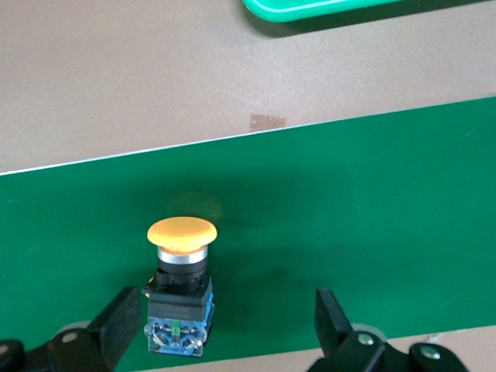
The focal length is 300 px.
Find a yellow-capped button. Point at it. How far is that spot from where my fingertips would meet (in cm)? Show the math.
Where the fingertips would meet: pixel (230, 296), depth ~ 16.4 cm
Yellow-capped button: pixel (180, 235), depth ~ 16.4 cm
Forward = object depth - fingertip depth = 16.4 - 16.4 = 0.0 cm
Right of the fingertips ~ -2.7 cm
Down from the fingertips ~ -3.3 cm
Distance = sqrt(forward**2 + right**2 + down**2) = sqrt(0.0**2 + (-2.7)**2 + (-3.3)**2) = 4.3 cm
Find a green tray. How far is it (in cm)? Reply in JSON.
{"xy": [287, 12], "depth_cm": 20.6}
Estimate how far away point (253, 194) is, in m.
0.184
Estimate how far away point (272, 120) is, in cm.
24.6
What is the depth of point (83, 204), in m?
0.186
